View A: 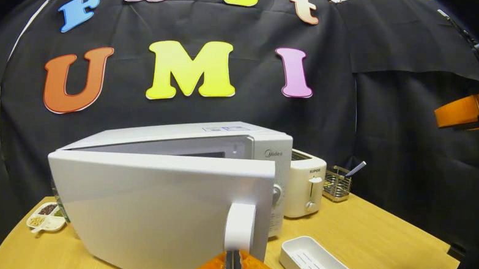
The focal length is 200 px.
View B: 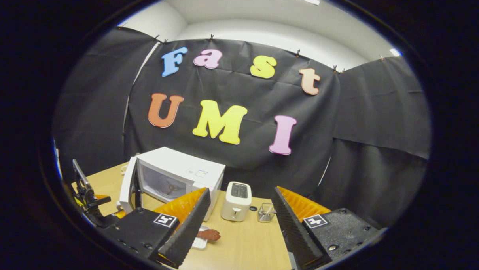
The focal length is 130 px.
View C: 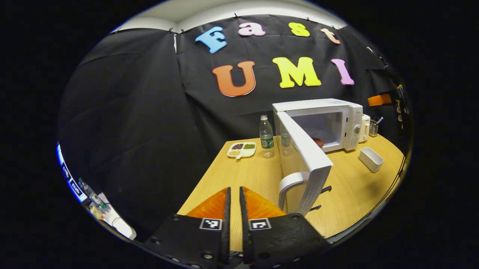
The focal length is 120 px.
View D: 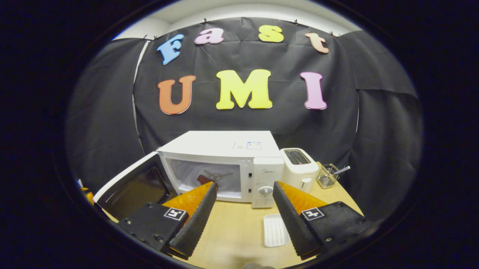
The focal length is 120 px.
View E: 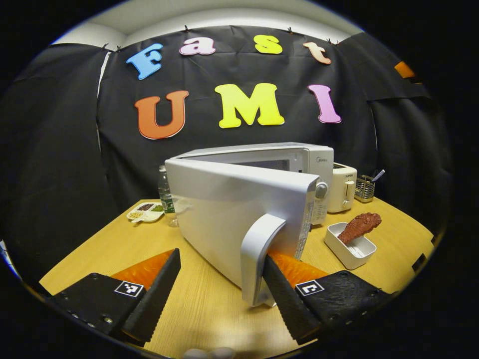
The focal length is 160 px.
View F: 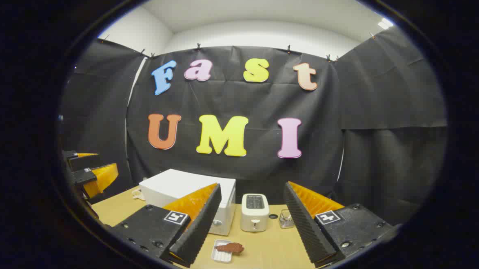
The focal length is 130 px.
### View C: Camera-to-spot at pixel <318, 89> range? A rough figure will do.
roughly 0.70 m

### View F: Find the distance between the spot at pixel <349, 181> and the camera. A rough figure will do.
roughly 0.57 m

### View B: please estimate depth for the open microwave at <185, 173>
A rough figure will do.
roughly 0.48 m

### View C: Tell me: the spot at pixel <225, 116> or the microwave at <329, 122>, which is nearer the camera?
the microwave at <329, 122>

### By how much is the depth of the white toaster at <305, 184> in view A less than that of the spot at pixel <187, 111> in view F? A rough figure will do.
0.48 m

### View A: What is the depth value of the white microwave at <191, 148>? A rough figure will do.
roughly 0.29 m

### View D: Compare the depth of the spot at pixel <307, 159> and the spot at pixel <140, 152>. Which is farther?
the spot at pixel <140, 152>

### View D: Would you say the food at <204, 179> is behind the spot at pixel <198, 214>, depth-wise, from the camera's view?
yes

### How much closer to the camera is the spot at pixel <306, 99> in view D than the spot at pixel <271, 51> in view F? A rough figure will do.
0.21 m

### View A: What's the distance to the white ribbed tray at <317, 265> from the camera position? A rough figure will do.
roughly 0.25 m

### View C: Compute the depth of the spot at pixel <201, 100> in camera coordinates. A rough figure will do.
roughly 0.81 m

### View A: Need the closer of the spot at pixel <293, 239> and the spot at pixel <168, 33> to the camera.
the spot at pixel <293, 239>

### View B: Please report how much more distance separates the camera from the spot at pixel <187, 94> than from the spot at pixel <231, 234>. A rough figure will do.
roughly 0.48 m

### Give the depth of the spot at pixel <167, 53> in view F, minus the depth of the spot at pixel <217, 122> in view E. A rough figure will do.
0.14 m

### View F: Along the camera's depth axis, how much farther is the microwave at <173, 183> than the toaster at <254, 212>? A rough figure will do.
roughly 0.07 m

